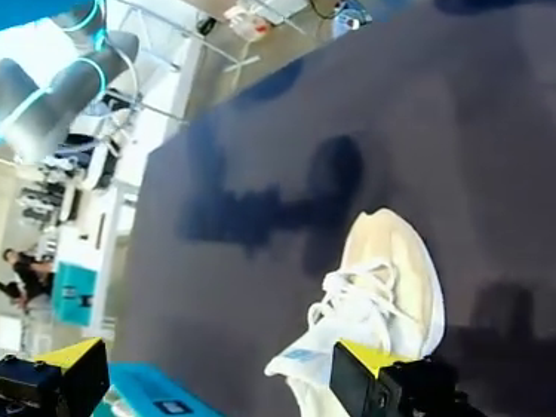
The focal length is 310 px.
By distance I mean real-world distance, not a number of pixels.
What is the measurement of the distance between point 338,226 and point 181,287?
0.387 meters

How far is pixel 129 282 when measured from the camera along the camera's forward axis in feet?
2.788

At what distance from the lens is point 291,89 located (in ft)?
1.778

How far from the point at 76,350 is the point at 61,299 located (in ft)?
4.852

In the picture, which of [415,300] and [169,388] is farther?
[169,388]

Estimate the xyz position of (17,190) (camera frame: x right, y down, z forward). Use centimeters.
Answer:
(-550.8, -47.7, 499.7)

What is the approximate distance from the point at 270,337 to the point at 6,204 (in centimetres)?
722.3

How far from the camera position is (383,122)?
38.9cm

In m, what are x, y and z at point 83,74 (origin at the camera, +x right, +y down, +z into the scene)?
(-0.262, -0.195, 0.350)

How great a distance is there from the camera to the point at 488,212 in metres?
0.268

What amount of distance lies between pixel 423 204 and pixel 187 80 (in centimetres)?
308.0

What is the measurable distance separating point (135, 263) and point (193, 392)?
475 mm

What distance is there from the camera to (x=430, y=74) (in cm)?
34.9

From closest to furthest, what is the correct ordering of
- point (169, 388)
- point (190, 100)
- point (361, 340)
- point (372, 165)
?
1. point (361, 340)
2. point (372, 165)
3. point (169, 388)
4. point (190, 100)

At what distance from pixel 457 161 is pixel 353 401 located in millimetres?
302

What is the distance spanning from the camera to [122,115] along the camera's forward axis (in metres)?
3.606

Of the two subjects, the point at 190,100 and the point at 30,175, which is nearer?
the point at 190,100

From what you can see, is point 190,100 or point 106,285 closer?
point 106,285

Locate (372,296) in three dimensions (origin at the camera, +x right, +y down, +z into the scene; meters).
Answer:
(0.081, 0.071, 0.248)

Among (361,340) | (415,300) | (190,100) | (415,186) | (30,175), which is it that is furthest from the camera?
(30,175)

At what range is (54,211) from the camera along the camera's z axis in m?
4.896

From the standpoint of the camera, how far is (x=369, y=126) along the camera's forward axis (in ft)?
1.324

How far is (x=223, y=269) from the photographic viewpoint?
54.4 centimetres
